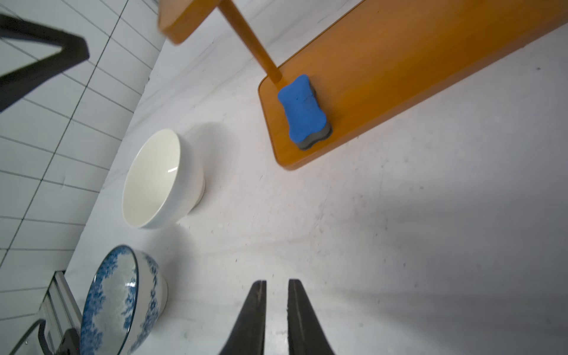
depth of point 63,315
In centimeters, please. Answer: 39.6
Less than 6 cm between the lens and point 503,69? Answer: No.
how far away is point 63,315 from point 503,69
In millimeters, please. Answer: 722
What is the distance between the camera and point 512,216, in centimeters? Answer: 12.2
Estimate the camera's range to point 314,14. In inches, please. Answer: 10.8
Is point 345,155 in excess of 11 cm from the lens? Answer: Yes.
